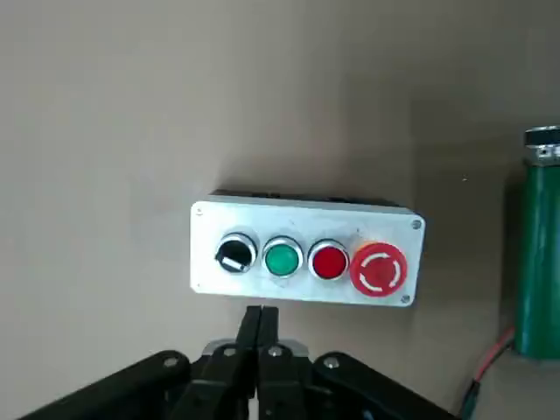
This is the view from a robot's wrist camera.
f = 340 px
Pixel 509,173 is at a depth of 11.8 inches.
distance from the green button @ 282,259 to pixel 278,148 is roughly 4.3 inches
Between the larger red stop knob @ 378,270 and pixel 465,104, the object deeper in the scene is pixel 465,104.
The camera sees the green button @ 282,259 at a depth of 9.4 inches.
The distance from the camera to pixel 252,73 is 11.4 inches.
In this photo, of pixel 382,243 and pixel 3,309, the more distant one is pixel 3,309.
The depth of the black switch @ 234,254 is 9.4 inches.
